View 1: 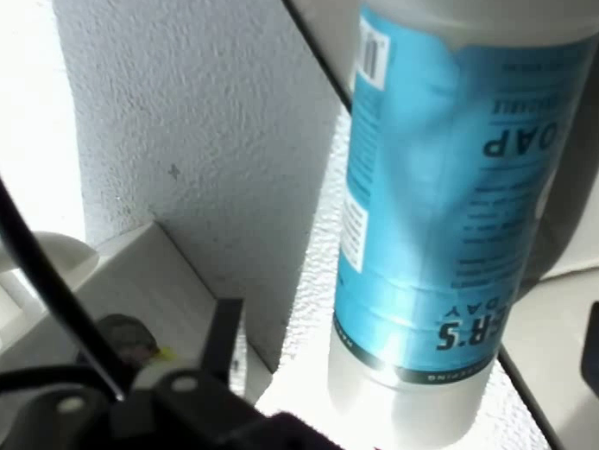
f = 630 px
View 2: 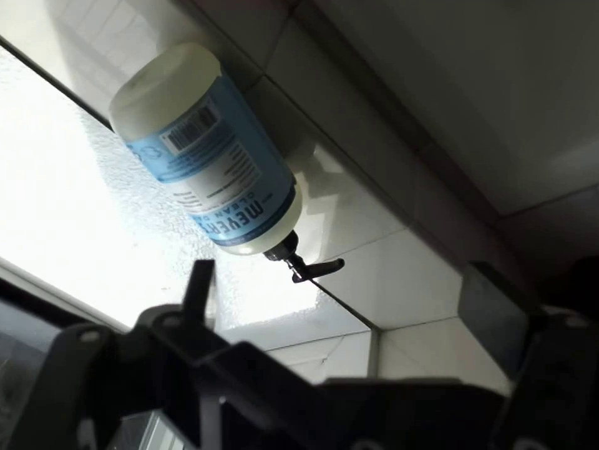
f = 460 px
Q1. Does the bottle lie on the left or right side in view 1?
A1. Right.

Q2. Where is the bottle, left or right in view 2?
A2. Left.

